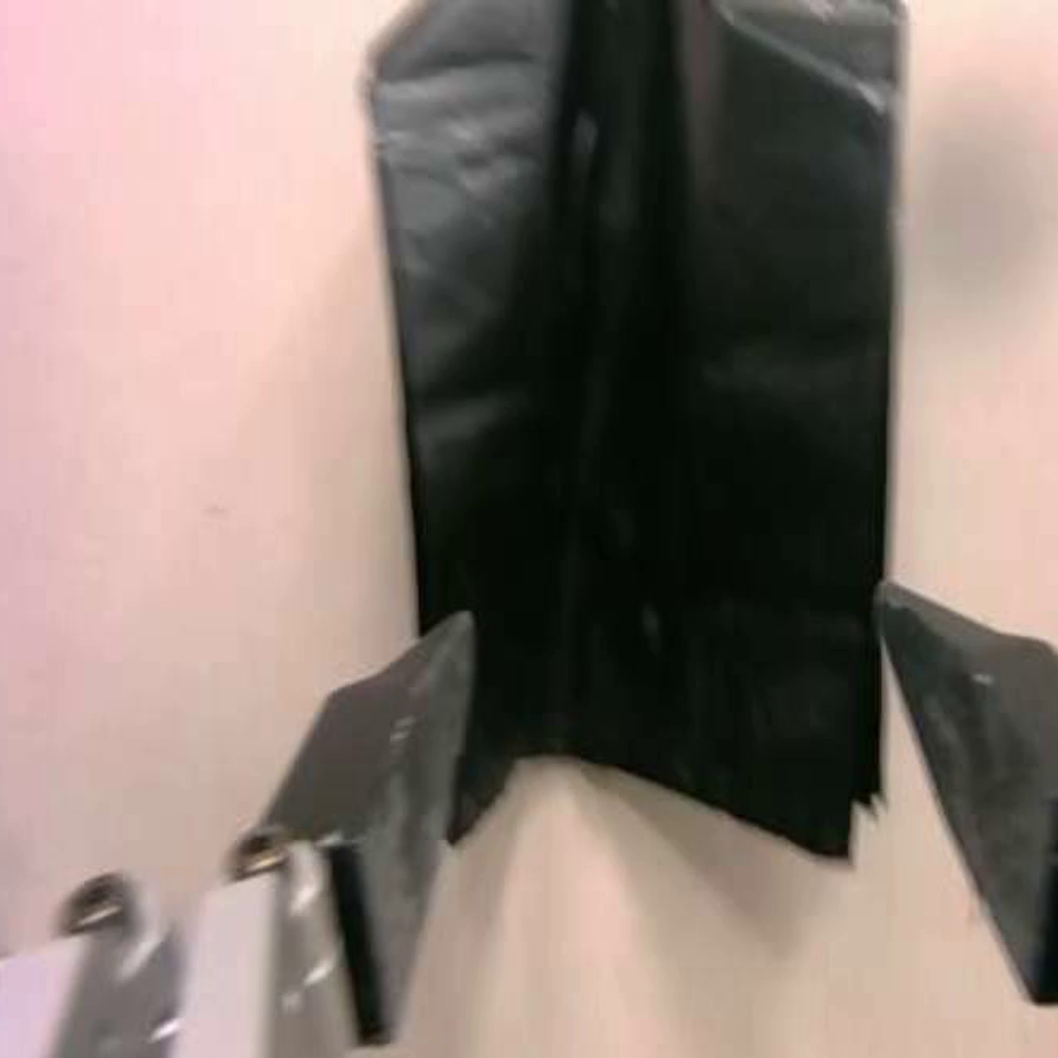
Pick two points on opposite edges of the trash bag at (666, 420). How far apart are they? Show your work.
Physical size ≈ 21.1 cm
Edges: (405, 412), (887, 428)
Size in the image = √((887 - 405)² + (428 - 412)²) = 482 px
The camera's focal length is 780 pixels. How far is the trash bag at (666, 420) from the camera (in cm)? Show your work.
Distance from the camera = focal length × physical size / size in the image = 780 × 21.1 / 482 = 34.1 cm
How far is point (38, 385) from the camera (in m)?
0.549
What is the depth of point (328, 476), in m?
0.505
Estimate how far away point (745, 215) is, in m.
0.349
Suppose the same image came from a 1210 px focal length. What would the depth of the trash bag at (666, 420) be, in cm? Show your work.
Distance from the camera = focal length × physical size / size in the image = 1210 × 21.1 / 482 = 53.0 cm
